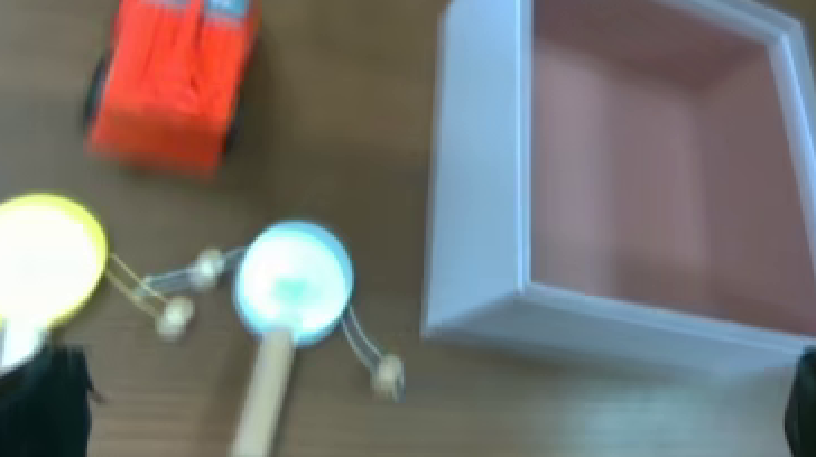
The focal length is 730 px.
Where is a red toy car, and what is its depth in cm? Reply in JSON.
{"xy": [160, 110], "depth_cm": 26.7}
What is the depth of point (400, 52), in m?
0.404
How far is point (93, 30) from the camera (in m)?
0.334
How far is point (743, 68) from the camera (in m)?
0.451
